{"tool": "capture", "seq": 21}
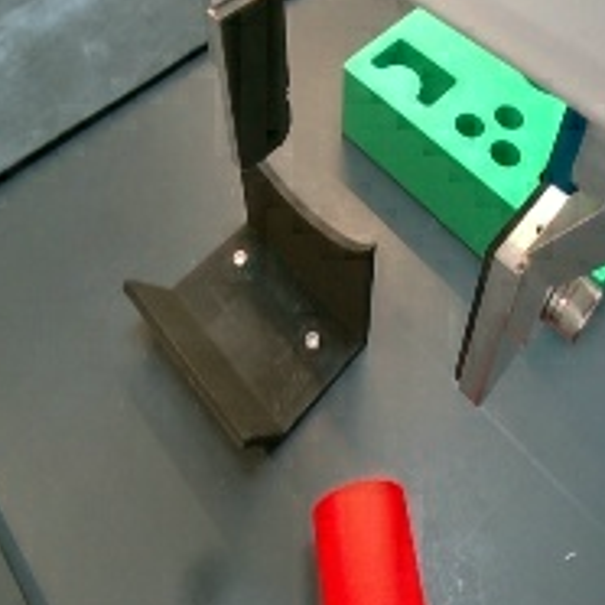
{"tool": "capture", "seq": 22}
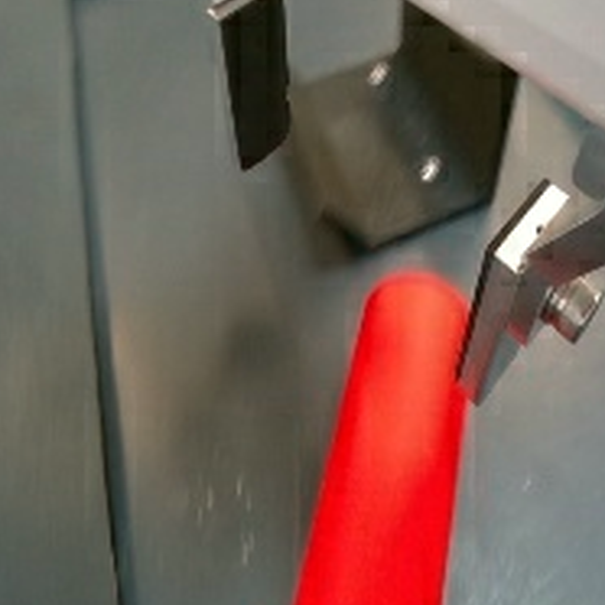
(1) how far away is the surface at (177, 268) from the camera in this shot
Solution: 29.0 cm
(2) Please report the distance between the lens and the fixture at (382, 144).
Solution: 31.0 cm
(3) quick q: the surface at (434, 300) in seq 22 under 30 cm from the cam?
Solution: yes
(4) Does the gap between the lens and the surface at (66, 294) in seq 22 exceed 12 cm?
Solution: yes
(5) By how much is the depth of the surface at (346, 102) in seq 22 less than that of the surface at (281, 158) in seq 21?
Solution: 10.3 cm
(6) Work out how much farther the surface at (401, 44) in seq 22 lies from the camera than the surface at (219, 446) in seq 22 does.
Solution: 11.0 cm
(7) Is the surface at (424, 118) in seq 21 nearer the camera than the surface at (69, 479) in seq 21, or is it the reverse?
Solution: the surface at (69, 479) in seq 21
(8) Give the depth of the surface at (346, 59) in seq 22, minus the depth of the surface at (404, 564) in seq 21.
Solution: 13.2 cm
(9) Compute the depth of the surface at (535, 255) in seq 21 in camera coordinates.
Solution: 11.1 cm
